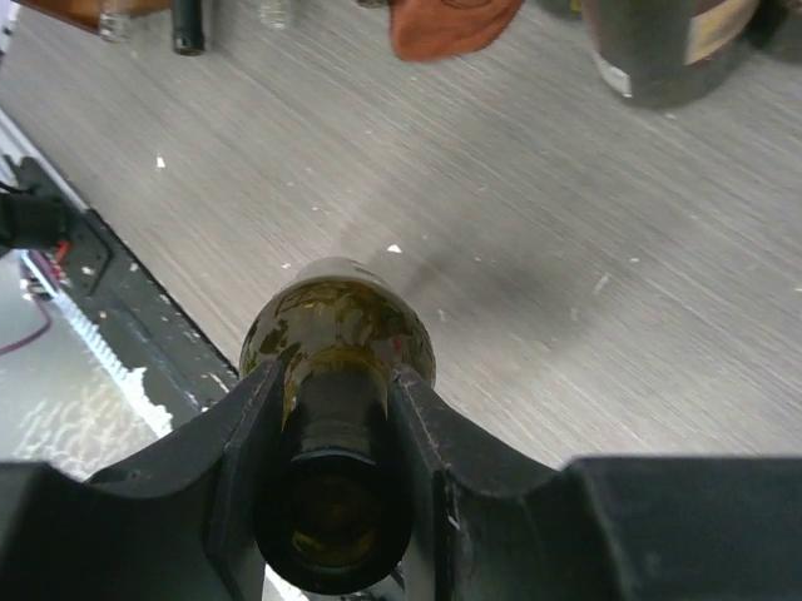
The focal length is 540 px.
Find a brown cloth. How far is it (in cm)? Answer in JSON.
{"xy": [441, 28], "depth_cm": 38.3}
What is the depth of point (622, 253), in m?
0.355
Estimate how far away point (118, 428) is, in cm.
61.4
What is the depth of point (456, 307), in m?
0.414
